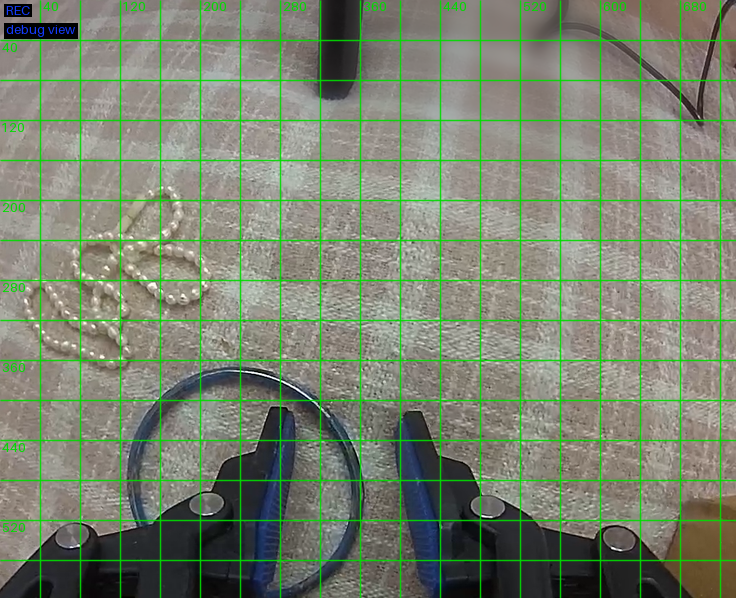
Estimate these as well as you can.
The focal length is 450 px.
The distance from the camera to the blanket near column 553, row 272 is 12.4 cm.
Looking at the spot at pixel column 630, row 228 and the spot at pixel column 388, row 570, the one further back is the spot at pixel column 630, row 228.
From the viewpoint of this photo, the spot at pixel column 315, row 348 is 11.8 cm away.
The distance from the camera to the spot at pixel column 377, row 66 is 14.9 cm.
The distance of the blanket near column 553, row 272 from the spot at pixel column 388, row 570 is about 9.4 cm.
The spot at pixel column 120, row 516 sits 10.3 cm from the camera.
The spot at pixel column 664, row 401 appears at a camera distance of 11.2 cm.
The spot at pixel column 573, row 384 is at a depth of 11.4 cm.
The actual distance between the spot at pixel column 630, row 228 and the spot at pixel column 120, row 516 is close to 18.1 cm.
